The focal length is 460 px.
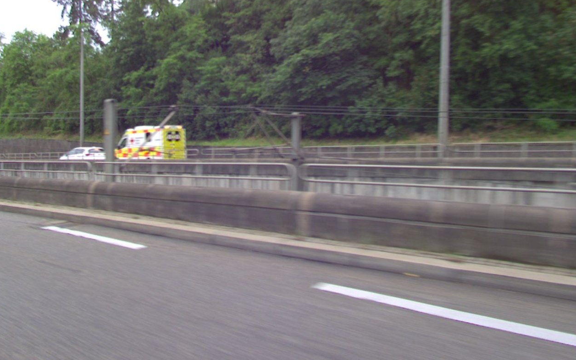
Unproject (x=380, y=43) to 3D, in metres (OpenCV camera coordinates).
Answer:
(5.44, -7.91, 27.75)

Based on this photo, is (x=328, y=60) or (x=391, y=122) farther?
(x=328, y=60)

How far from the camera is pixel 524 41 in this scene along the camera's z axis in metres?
21.2

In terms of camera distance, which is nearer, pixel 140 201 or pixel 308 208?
pixel 308 208

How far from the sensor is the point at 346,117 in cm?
2651

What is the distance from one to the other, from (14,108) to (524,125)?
53.9m

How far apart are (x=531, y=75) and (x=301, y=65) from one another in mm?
11160

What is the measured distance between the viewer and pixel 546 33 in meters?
21.2

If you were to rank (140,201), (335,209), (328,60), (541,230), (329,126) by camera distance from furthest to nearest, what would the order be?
(328,60) → (329,126) → (140,201) → (335,209) → (541,230)

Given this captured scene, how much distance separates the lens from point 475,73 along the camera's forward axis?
24452 mm

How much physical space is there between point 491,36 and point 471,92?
293cm

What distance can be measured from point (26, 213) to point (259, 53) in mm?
24179

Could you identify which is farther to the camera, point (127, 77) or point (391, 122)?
point (127, 77)

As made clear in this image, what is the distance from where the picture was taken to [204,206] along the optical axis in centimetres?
767

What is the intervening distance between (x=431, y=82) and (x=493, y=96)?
284 cm

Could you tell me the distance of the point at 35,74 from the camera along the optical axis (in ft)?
191

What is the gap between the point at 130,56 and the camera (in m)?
36.6

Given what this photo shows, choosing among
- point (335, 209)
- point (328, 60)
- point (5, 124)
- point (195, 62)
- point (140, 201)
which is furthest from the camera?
point (5, 124)

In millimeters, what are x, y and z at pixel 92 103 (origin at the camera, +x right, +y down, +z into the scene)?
(-18699, -7018, 41507)

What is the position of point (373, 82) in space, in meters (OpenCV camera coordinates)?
(5.38, -6.04, 29.81)

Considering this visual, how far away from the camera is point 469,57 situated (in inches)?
893

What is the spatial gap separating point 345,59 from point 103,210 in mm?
25741

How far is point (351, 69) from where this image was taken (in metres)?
26.4
